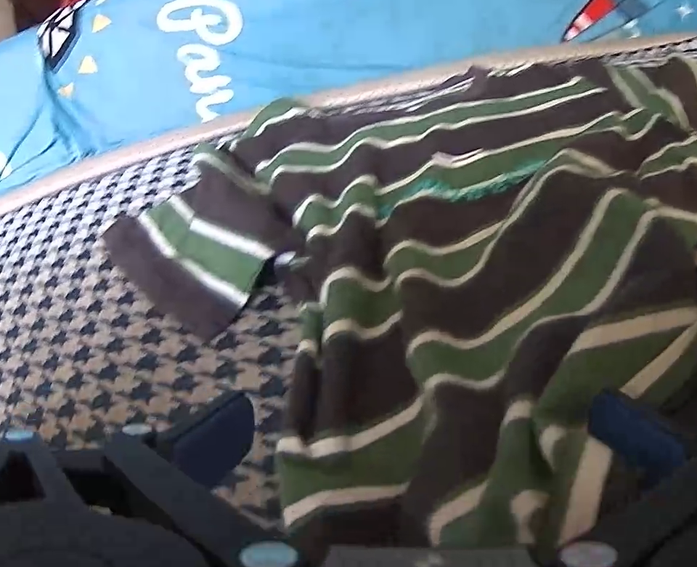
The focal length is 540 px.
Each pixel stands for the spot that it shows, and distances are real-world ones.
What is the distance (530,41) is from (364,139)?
27.7 cm

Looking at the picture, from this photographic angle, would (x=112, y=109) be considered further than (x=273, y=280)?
Yes

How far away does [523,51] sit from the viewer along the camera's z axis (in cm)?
53.3

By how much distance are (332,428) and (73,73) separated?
48.0cm

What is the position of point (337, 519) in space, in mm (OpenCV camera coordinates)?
(-6, 80, 173)

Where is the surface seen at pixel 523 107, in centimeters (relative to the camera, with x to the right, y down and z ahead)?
(14.3, -14.7, 41.7)

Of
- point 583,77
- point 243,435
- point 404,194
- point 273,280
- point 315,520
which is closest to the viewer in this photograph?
point 243,435

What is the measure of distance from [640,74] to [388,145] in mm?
273

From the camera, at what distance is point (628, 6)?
1.733 feet

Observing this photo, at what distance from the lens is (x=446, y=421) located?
195 mm

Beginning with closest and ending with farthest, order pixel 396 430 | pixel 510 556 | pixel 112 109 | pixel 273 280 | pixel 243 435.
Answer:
pixel 510 556
pixel 243 435
pixel 396 430
pixel 273 280
pixel 112 109

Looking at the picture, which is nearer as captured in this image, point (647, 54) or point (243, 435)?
point (243, 435)

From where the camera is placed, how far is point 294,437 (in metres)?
0.203

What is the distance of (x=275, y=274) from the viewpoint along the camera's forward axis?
1.012 ft

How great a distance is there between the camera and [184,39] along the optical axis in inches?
19.37

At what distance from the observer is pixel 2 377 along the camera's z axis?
0.296 m

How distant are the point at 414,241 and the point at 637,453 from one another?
0.682 feet

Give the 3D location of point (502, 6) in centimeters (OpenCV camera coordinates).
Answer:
(16.0, -30.3, 51.9)

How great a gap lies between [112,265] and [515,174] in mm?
289

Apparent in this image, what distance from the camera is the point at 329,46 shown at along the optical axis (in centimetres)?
51.5

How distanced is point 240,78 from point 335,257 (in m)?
0.318

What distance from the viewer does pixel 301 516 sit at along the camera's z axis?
17.4 centimetres

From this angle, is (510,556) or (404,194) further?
(404,194)
